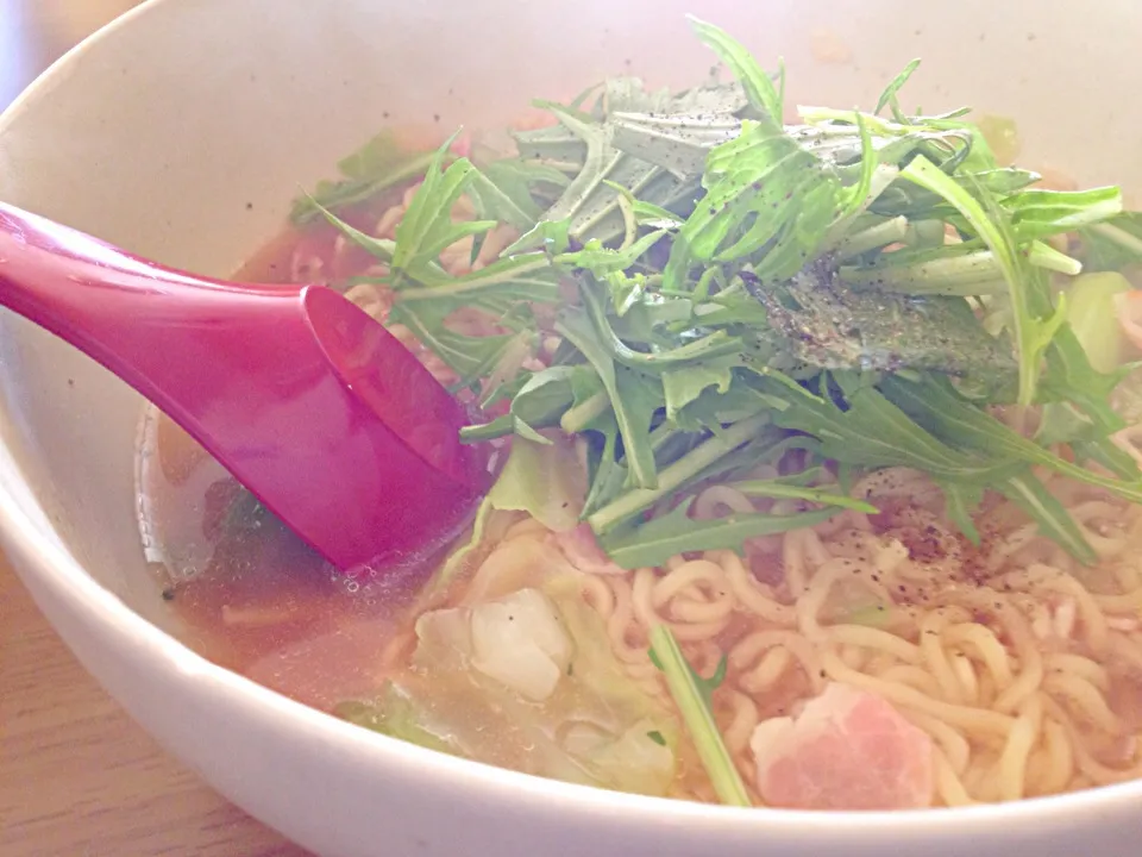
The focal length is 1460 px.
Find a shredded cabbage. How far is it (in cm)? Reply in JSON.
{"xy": [529, 694], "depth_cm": 24.4}
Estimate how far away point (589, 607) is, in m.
0.256
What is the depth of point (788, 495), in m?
0.252
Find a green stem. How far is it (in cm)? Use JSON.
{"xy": [698, 718], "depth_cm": 23.5}
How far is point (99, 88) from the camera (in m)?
0.278
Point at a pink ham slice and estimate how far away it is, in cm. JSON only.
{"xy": [844, 755], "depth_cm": 22.7}
